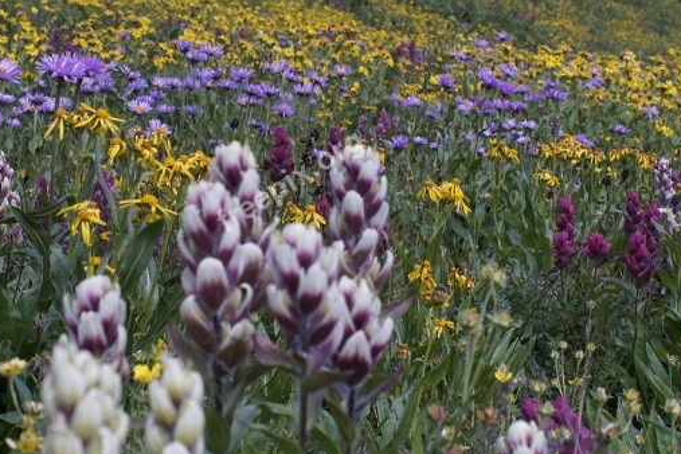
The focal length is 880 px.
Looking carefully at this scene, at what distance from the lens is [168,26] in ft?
32.3

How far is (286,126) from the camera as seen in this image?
6436 mm

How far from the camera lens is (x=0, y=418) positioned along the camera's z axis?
226 centimetres

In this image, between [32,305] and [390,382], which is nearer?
[390,382]

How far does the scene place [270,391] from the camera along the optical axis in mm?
2594

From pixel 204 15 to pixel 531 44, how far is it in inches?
314

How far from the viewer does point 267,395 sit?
102 inches

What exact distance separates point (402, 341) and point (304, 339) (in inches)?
73.6

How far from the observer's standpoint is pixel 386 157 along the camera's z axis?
6156 millimetres

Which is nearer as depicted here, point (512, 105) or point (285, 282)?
point (285, 282)

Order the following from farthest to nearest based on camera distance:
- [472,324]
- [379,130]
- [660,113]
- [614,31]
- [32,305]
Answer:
[614,31], [660,113], [379,130], [32,305], [472,324]

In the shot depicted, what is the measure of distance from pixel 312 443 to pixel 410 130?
425 centimetres

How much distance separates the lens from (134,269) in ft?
8.70

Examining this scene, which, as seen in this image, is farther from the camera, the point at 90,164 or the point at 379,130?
the point at 379,130

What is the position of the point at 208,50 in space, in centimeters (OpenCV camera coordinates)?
(-93, -125, 620)

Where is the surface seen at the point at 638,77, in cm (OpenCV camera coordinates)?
(268, -135, 796)

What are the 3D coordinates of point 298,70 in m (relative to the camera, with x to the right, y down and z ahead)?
(-0.34, -1.27, 7.10)

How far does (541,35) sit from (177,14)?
28.0 ft

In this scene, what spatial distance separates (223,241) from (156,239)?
1436 mm

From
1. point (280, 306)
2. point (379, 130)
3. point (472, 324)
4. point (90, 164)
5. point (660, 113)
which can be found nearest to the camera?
point (280, 306)

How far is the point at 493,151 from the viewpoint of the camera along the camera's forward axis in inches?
190

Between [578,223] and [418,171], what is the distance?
113cm

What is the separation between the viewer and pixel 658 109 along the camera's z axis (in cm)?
776
